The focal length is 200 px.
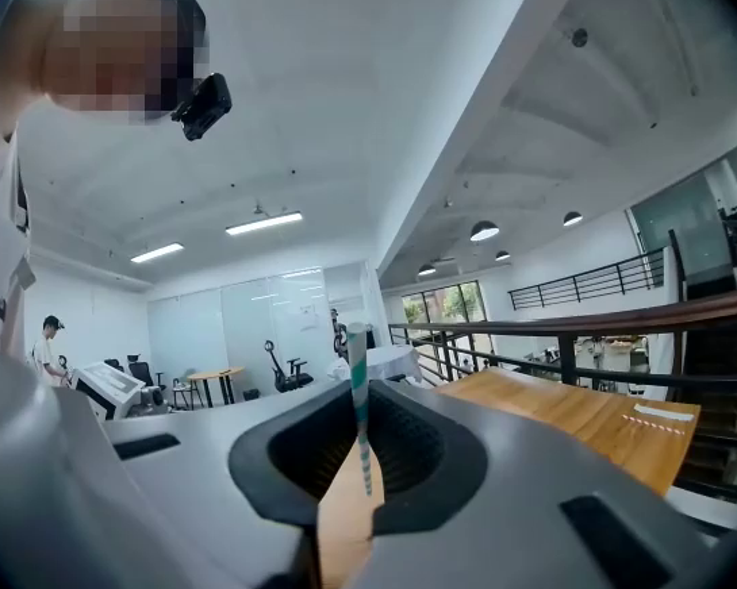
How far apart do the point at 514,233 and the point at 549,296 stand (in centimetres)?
259.3

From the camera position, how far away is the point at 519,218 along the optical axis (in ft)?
18.999

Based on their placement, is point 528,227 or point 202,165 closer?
point 202,165

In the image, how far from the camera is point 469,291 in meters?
7.185

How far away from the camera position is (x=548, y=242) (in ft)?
16.755

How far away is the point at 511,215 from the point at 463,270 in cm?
246.7

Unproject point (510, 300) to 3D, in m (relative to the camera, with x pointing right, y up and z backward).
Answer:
(5.568, -0.279, -7.084)

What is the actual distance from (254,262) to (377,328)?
2890 millimetres

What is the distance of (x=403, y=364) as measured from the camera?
1.981m

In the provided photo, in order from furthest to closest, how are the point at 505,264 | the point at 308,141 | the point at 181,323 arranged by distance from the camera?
1. the point at 505,264
2. the point at 181,323
3. the point at 308,141

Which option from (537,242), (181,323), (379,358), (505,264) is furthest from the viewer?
(505,264)

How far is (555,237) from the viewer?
15.806 ft

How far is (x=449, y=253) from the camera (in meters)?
6.622

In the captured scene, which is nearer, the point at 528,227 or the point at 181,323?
the point at 181,323

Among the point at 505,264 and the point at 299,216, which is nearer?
the point at 299,216

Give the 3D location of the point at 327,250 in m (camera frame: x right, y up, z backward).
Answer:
(-0.838, 0.905, -4.105)

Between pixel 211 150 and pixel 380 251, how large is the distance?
313.3 centimetres

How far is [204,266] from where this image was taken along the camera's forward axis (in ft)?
12.359

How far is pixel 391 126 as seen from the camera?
1.820 m

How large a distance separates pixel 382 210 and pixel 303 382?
299.2 cm

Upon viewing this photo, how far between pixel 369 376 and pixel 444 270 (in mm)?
5470

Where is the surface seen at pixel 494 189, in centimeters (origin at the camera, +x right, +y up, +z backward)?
(314.1, 259.1, -425.6)

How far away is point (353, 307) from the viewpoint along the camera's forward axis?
4.306 meters
